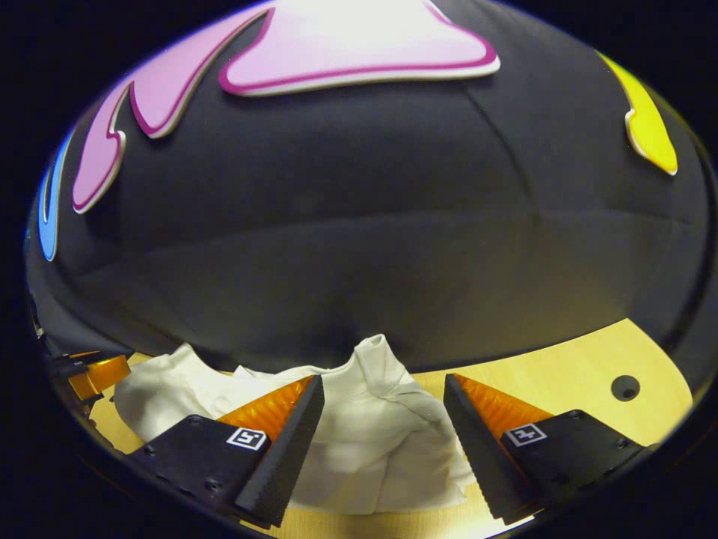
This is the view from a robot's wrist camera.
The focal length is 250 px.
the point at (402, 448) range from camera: 17 cm
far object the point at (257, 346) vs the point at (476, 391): the point at (257, 346)
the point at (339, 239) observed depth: 16 cm
